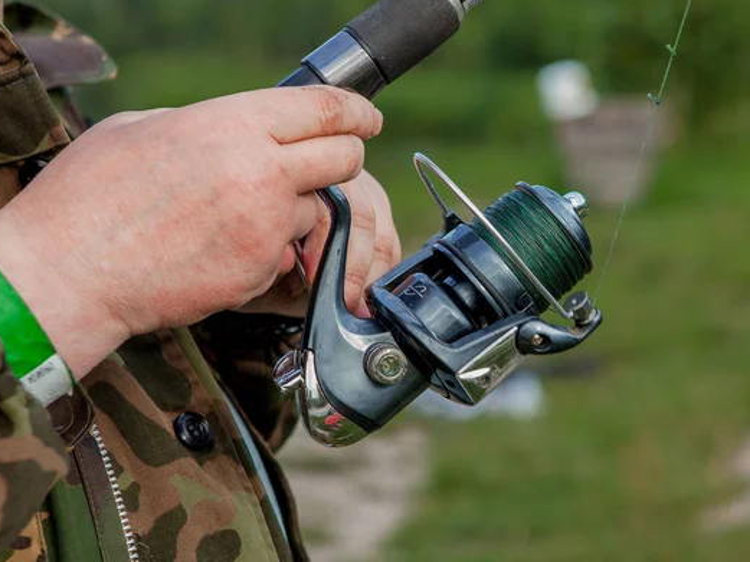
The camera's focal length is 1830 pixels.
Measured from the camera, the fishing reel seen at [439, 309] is 67.5 cm away.
